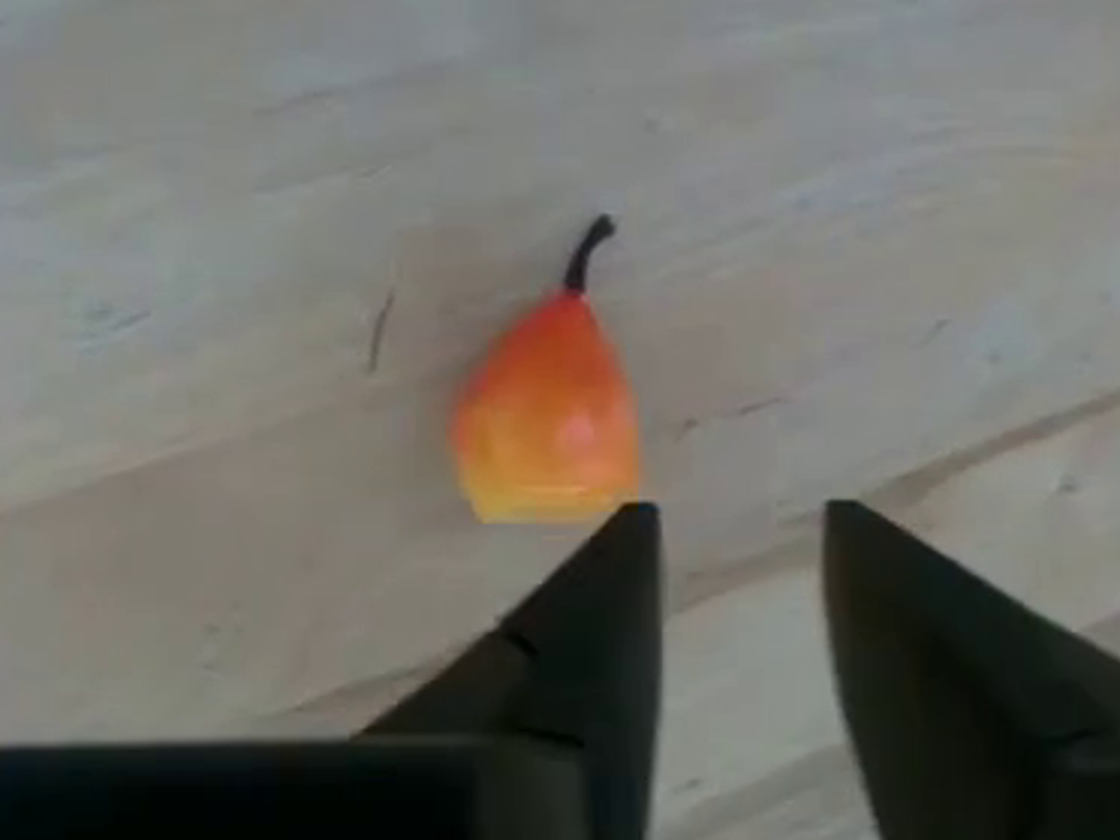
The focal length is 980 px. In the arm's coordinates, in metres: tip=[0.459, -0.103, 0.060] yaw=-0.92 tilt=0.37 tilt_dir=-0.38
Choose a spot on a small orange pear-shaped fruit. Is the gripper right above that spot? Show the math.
Small orange pear-shaped fruit: pixel (549, 426)
Spot straight below the gripper: (629, 452)
Gap right in the picture: about -0.013 m
Gap up in the picture: about 0.005 m
Picture right, in the arm's axes = (cos(yaw), sin(yaw)) = (cos(-0.92), sin(-0.92)) = (0.606, -0.796)
Picture up, in the arm's axes = (-sin(yaw), cos(yaw)) = (0.796, 0.606)
Move = gap right * picture right + gap up * picture up = -0.013 * (0.606, -0.796) + 0.005 * (0.796, 0.606) = (-0.004, 0.013) m
Target = tip + move = (0.459, -0.103) + (-0.004, 0.013) = (0.455, -0.090) m
Length of the move = sqrt((-0.004)^2 + 0.013^2) = 0.014 m
Lined up (within 0.02 m)? 0.014 < 0.02, so yes
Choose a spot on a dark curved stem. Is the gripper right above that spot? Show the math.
Dark curved stem: pixel (600, 230)
Spot straight below the gripper: (629, 452)
Gap right in the picture: about 0.002 m
Gap up in the picture: about 0.032 m
Picture right, in the arm's axes = (cos(yaw), sin(yaw)) = (cos(-0.92), sin(-0.92)) = (0.606, -0.796)
Picture up, in the arm's axes = (-sin(yaw), cos(yaw)) = (0.796, 0.606)
Move = gap right * picture right + gap up * picture up = 0.002 * (0.606, -0.796) + 0.032 * (0.796, 0.606) = (0.027, 0.018) m
Target = tip + move = (0.459, -0.103) + (0.027, 0.018) = (0.486, -0.085) m
Length of the move = sqrt(0.027^2 + 0.018^2) = 0.032 m
Lined up (within 0.02 m)? 0.032 >= 0.02, so no
